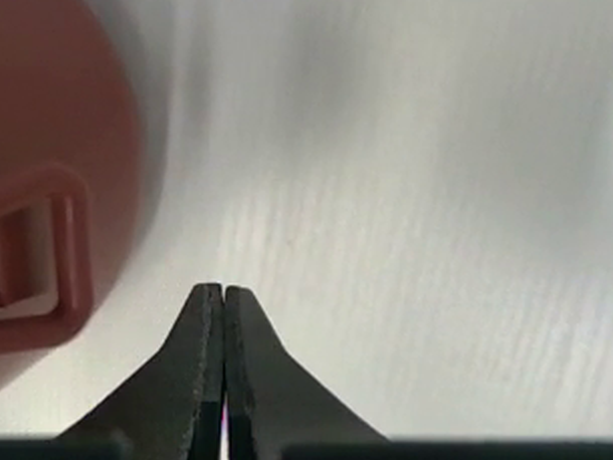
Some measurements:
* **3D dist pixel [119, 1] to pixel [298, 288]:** 3.9 inches.
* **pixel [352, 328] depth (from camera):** 9.2 inches.
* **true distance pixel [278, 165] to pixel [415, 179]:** 1.5 inches.
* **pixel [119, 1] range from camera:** 8.8 inches.
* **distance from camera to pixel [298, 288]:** 9.2 inches.
